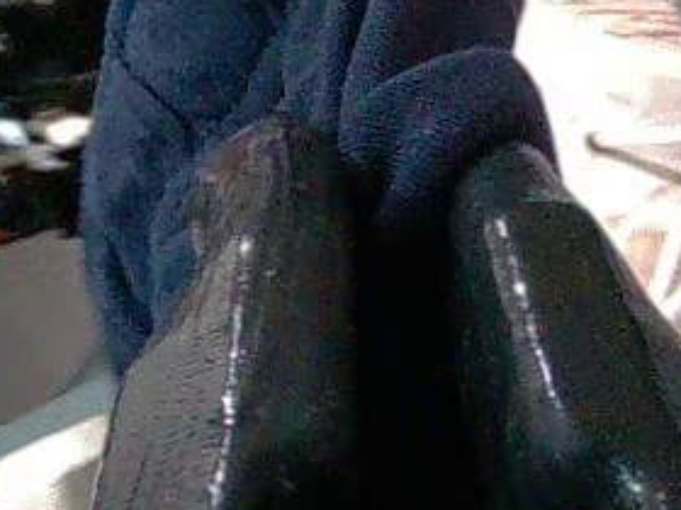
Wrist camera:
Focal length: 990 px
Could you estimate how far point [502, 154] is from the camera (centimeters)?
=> 8.5 cm
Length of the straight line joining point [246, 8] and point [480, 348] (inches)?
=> 2.6 in
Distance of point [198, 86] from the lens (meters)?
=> 0.124 m
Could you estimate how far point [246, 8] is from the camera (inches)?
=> 4.7 in
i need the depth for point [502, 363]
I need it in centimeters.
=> 6.6 cm
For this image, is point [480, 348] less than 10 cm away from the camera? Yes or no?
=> Yes
